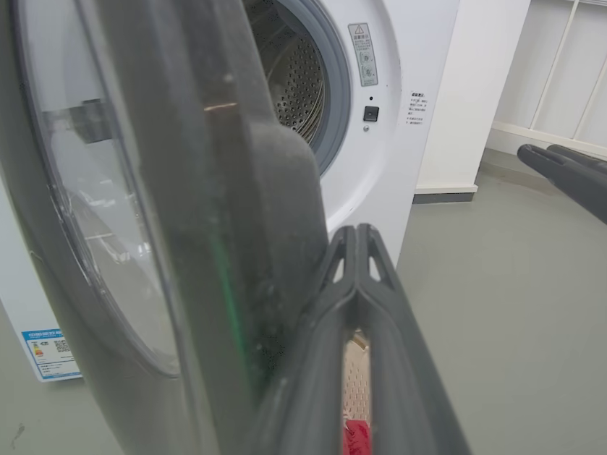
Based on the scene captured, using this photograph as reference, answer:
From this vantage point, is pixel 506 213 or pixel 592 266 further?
pixel 506 213

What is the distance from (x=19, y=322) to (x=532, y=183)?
176.5 cm

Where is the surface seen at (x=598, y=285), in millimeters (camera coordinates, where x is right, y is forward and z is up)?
(865, 925, -176)

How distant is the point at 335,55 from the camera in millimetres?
467

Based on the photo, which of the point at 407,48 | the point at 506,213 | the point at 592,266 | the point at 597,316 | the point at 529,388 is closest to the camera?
the point at 407,48

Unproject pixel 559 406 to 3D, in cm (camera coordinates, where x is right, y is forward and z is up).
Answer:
(49.5, 62.7, -35.3)

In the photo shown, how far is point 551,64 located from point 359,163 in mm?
1331

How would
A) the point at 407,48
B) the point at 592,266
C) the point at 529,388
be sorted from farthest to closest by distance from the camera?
1. the point at 592,266
2. the point at 529,388
3. the point at 407,48

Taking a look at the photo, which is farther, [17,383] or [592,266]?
[592,266]

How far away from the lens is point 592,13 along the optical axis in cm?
113.0

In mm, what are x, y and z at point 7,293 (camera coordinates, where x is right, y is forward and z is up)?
(-409, 556, -91)

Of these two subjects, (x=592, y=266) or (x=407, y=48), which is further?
(x=592, y=266)

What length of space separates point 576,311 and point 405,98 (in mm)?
781

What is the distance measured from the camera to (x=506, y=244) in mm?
1076

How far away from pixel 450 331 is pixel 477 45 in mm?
898

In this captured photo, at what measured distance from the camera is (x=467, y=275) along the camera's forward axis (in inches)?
37.15

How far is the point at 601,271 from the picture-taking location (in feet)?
3.209

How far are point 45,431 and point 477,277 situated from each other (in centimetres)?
95.1

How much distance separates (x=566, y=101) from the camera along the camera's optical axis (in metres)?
1.326

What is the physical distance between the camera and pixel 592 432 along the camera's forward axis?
0.582 meters

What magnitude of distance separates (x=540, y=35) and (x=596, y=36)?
0.686 ft

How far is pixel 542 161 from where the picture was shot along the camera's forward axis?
0.235 m

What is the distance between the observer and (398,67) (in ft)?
1.581
